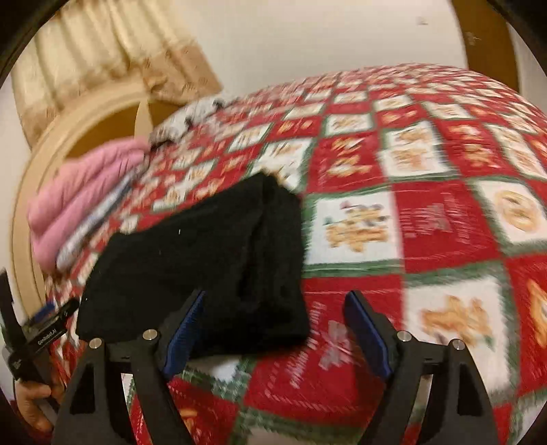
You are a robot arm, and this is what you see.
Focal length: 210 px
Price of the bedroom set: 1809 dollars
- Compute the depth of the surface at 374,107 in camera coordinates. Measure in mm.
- Approx. 329 mm
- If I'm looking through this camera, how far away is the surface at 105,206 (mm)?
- Approx. 494 mm
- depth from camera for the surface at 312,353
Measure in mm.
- Approx. 106 mm
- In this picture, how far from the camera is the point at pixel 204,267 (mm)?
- Approx. 135 mm
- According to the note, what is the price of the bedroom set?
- 1809 dollars
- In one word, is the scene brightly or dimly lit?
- Brightly
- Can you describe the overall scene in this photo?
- A dark, folded piece of fabric lies on a bed covered with a patchwork-style spread in red, white and green with floral and teddy bear designs. Pink and white bedding is piled near a curved headboard on the left, with patterned curtains behind it. Dark gripper parts show along the bottom edge.
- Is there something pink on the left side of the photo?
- Yes, there is.
